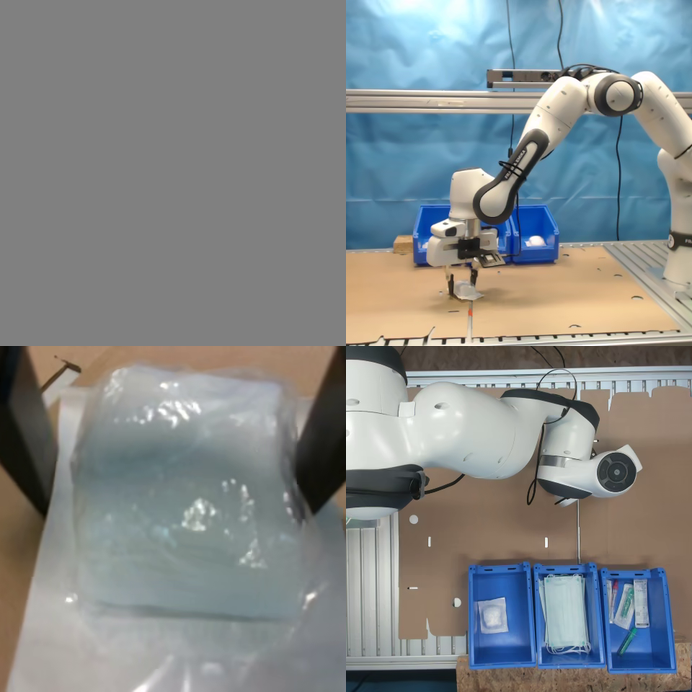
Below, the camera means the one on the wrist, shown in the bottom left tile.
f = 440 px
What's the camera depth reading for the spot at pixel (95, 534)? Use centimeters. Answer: About 9.9 cm
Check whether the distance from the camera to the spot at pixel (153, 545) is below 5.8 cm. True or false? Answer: False
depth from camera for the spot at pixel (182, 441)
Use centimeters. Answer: About 10.5 cm
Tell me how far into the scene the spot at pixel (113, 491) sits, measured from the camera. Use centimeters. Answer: About 10.3 cm
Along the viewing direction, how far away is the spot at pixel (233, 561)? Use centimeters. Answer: About 9.5 cm
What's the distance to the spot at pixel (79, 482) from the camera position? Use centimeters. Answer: About 10.6 cm
